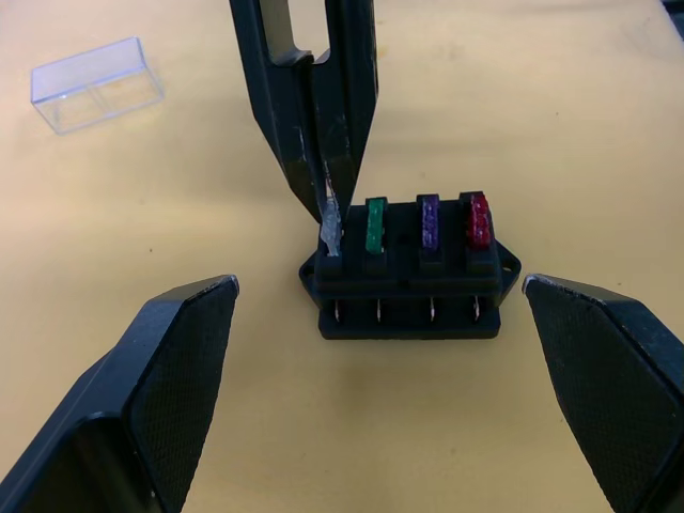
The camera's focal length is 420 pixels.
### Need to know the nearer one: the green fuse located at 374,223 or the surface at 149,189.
green fuse located at 374,223

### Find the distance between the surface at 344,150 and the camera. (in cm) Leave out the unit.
11

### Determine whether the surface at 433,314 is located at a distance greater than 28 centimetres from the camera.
No

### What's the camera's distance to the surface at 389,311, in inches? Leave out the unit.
6

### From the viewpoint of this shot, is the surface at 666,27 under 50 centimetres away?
Yes

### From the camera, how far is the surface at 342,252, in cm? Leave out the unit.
14

